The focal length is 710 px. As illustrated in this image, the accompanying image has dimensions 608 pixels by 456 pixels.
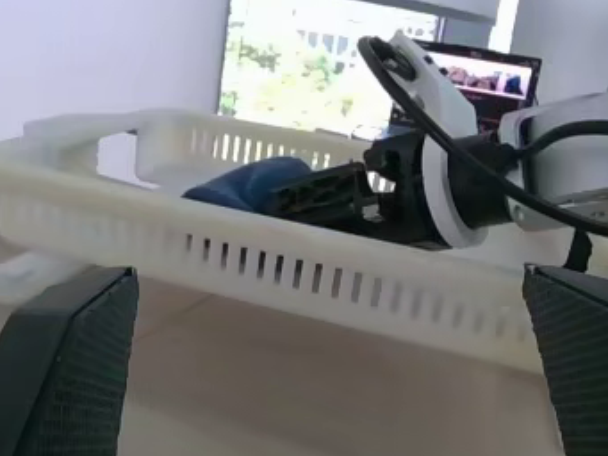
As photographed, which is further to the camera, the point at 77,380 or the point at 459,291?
the point at 459,291

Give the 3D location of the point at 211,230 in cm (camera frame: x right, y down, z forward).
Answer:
(-4.1, 0.1, 31.0)

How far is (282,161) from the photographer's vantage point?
41.7 cm

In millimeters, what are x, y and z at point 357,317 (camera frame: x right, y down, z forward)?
(23, 40, 313)

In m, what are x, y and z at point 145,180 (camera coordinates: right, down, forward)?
(-0.121, -0.036, 0.532)

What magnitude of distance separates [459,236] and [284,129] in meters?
0.245

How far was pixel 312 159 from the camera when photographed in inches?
21.43

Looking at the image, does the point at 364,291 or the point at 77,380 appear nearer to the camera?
the point at 77,380

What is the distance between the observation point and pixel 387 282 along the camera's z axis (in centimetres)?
29.7

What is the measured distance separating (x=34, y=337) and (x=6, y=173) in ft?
0.954

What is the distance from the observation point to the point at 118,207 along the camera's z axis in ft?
1.050

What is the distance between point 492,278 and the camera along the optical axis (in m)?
0.284

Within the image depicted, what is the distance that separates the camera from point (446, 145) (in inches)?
12.60

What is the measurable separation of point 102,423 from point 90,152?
0.410m

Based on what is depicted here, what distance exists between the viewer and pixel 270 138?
1.802 feet

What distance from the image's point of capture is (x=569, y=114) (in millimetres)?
307

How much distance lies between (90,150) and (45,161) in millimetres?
60

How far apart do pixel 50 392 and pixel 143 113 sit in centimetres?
50.8

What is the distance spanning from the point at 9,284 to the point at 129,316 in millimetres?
364

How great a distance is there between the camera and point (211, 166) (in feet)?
1.861
